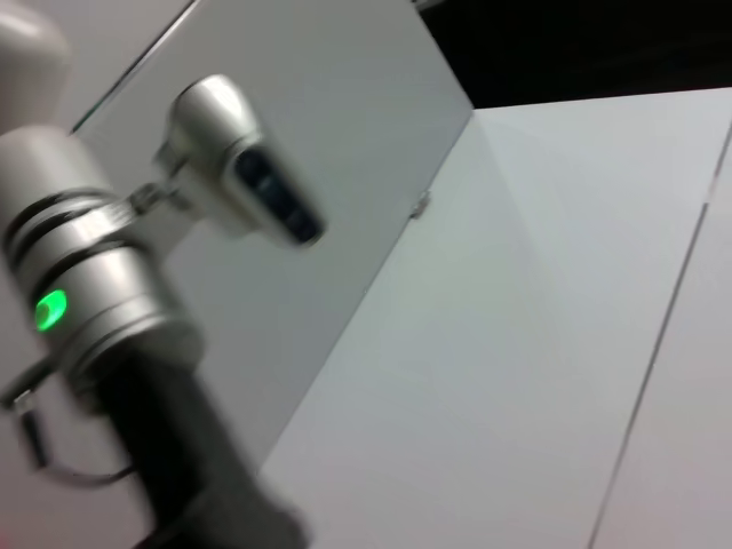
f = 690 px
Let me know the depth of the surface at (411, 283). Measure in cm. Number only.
86.9
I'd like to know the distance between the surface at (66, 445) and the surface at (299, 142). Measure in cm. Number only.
41.0
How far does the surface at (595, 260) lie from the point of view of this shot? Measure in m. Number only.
0.742
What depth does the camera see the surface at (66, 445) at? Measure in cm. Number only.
66.9
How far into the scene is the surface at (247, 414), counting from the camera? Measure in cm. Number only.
79.9
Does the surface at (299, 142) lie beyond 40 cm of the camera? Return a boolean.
true
